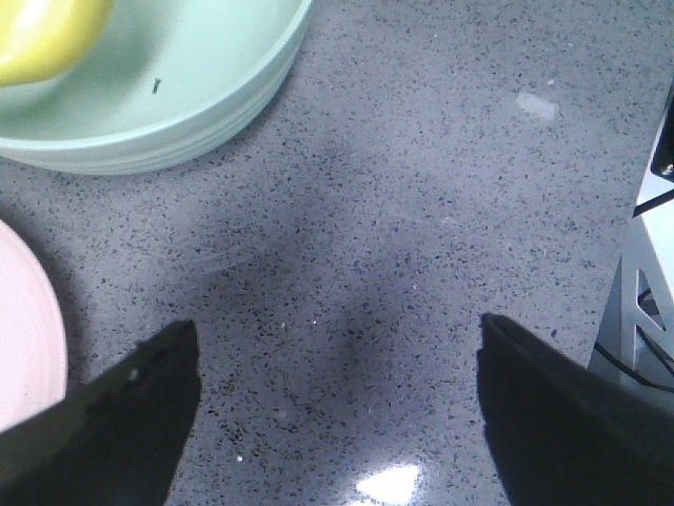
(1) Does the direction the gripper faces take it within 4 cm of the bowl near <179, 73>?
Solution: No
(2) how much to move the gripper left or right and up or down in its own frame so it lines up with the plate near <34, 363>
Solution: 13.3 cm to the left / 6.4 cm down
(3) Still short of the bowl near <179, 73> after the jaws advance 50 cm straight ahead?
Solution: No
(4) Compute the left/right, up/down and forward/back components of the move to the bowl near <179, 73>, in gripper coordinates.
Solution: 8.5 cm to the left / 5.3 cm up / 20.8 cm forward
